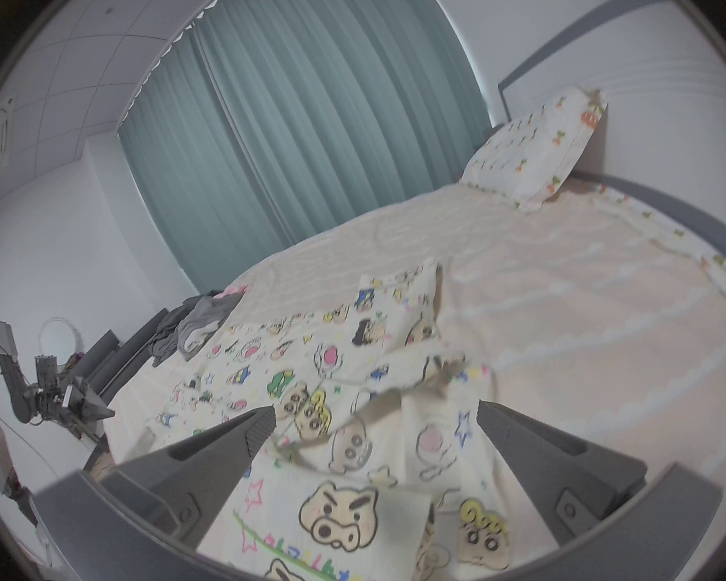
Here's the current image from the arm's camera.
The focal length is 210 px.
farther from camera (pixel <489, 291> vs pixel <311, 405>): pixel <489, 291>
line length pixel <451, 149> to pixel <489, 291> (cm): 143.7
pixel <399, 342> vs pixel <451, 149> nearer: pixel <399, 342>
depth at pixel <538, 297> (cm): 20.0
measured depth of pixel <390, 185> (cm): 141.5
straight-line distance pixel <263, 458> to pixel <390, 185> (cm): 157.0
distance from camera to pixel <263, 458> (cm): 14.1
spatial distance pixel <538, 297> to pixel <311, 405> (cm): 26.8
